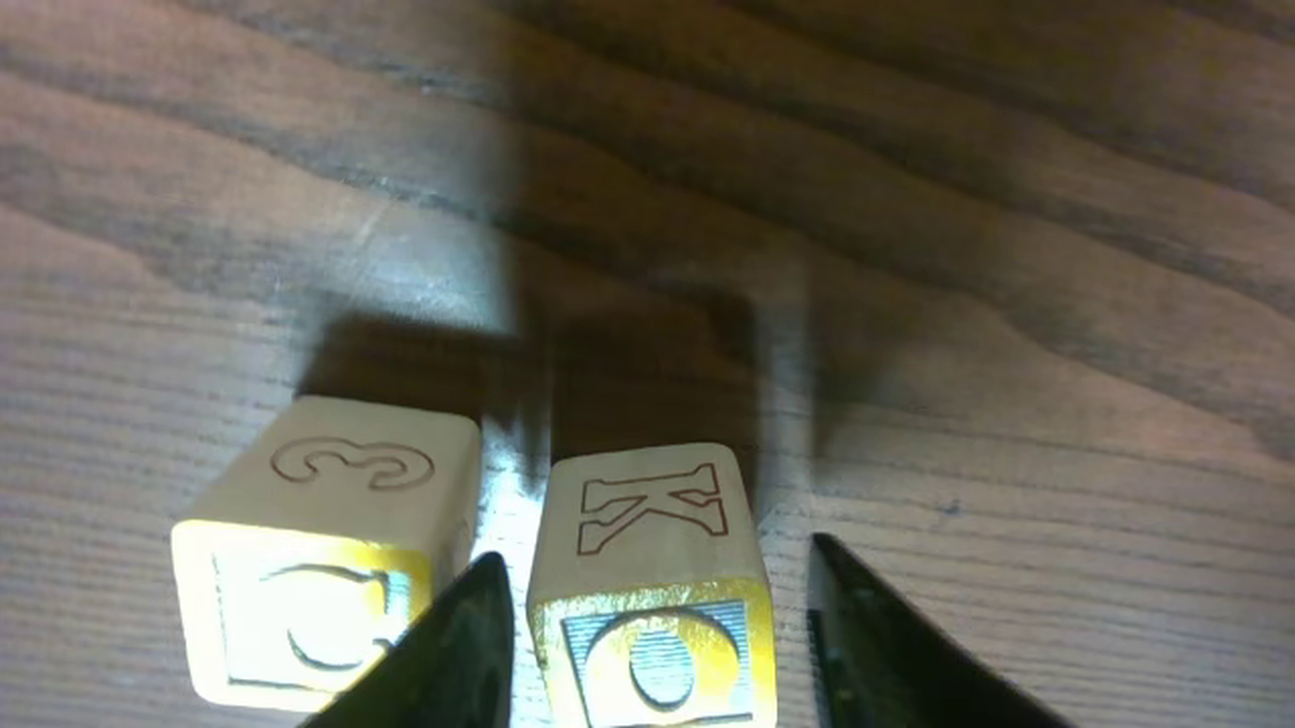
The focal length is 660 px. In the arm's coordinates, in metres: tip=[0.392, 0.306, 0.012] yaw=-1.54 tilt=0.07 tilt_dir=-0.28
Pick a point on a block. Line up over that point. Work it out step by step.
Block: pixel (320, 542)
Spot straight below the gripper: (639, 601)
Gap right in the image: about -0.036 m
Gap up in the image: about 0.020 m
Image right, in the arm's axes = (cos(yaw), sin(yaw)) = (cos(-1.54), sin(-1.54)) = (0.031, -1.000)
Image up, in the arm's axes = (-sin(yaw), cos(yaw)) = (1.000, 0.031)
Move = gap right * image right + gap up * image up = -0.036 * (0.031, -1.000) + 0.020 * (1.000, 0.031) = (0.019, 0.037) m
New position = tip + move = (0.392, 0.306) + (0.019, 0.037) = (0.411, 0.343) m
Length of the move = sqrt(0.019^2 + 0.037^2) = 0.042 m
Lined up before the move (within 0.02 m)? 0.042 >= 0.02, so no
